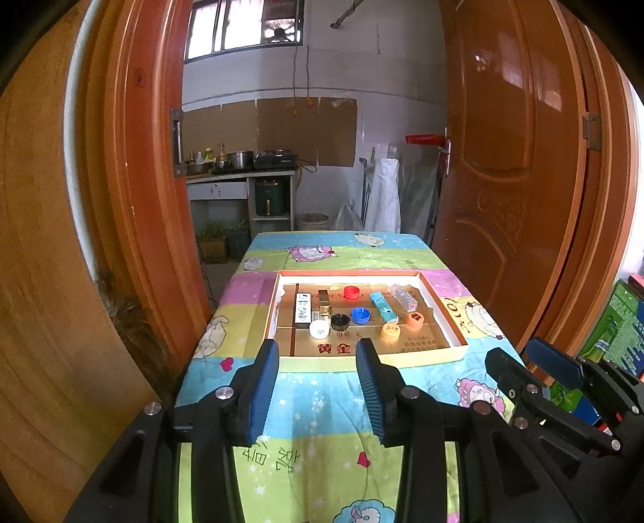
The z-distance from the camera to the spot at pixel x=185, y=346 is 32.7 cm.
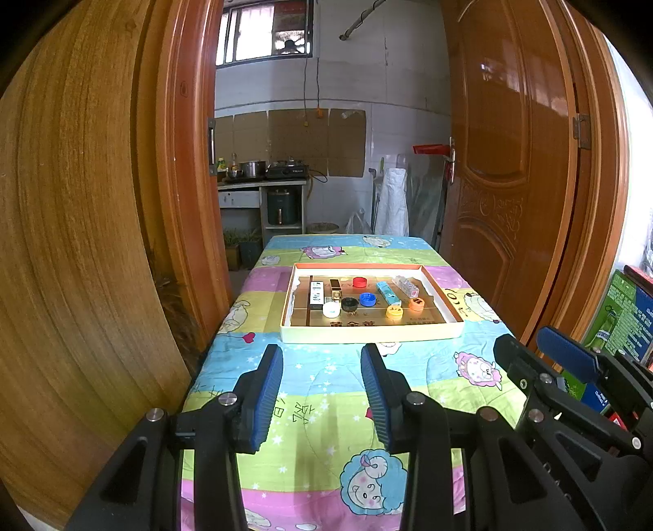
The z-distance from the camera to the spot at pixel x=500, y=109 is 56.4 cm.
